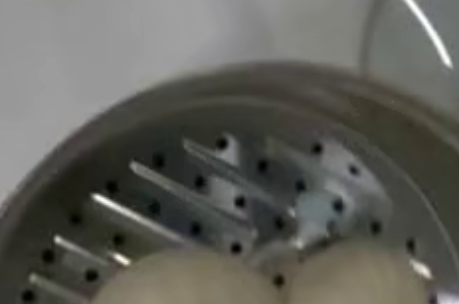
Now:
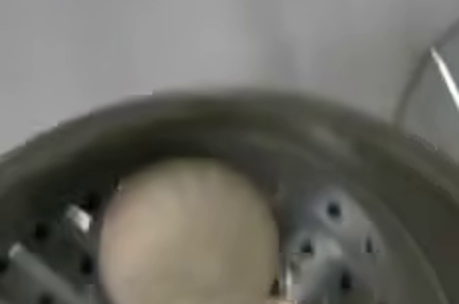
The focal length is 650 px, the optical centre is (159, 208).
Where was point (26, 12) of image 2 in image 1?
[17, 30]
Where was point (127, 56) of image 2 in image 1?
[114, 49]
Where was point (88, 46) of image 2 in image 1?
[77, 48]
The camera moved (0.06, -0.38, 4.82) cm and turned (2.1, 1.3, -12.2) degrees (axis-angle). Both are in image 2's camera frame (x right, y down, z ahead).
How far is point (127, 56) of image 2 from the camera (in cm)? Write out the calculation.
Same point in image 1: (114, 49)
Lens distortion: small
With the camera's turn undone = (114, 49) rotated by (-2.1, -1.3, 12.2) degrees = (132, 66)
Shift in y = 66 − 56 = 10 px
Pixels from centre = 66 − 208 = -142 px
Depth = (focal length × move down − pixels from centre × move ahead) / shift = (650 × (-0.38) − (-142) × 4.82) / 10 = (-247 − (-684.44)) / 10 = 437.44 / 10 = 43.7 cm
